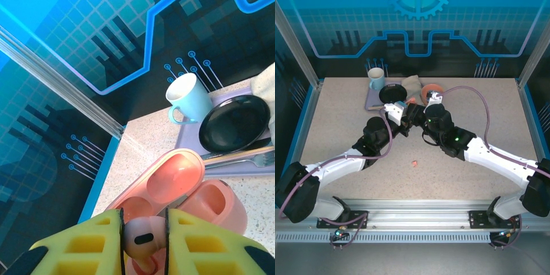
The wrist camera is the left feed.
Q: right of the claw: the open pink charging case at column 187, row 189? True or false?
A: true
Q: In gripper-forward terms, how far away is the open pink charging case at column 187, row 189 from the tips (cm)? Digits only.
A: 1.5
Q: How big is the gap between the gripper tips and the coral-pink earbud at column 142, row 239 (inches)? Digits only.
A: 0.6
